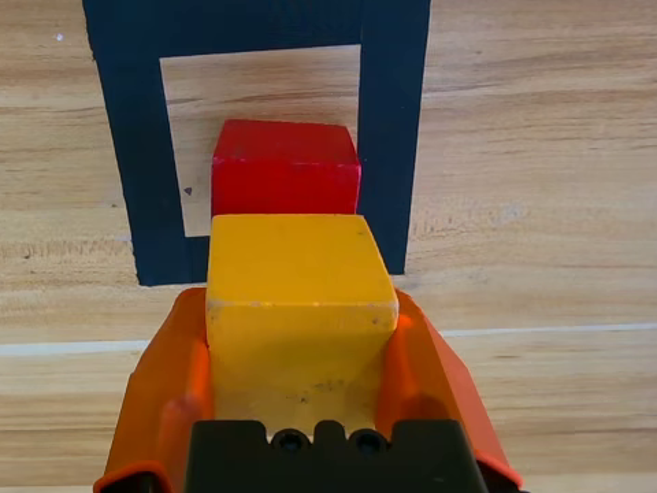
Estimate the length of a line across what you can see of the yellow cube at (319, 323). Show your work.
True size ≈ 4.1 cm
Endpoints: (207, 323), (396, 323)
Apparent size = 396 - 207 = 189 px
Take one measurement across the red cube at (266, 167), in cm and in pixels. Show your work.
True size ≈ 3.9 cm
Endpoints: (212, 167), (359, 167)
Apparent size = 359 - 212 = 147 px
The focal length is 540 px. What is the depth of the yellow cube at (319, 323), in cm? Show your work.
Depth = focal length * true size / apparent size = 540 * 4.1 / 189 = 11.7 cm
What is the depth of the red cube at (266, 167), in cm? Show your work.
Depth = focal length * true size / apparent size = 540 * 3.9 / 147 = 14.3 cm
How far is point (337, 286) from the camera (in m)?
0.119
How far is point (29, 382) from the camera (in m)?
0.236
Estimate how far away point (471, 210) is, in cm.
19.1
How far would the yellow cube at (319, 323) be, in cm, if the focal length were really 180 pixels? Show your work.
Depth = focal length * true size / apparent size = 180 * 4.1 / 189 = 3.9 cm
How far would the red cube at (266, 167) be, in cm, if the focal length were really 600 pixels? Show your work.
Depth = focal length * true size / apparent size = 600 * 3.9 / 147 = 15.9 cm
